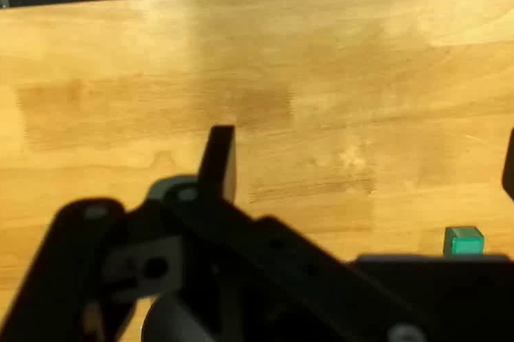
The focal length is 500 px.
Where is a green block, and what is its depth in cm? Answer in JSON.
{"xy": [463, 241], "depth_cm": 53.3}
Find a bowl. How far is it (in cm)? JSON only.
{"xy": [177, 331], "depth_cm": 53.7}
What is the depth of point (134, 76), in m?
0.491
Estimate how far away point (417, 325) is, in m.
0.071
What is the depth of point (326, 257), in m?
0.087
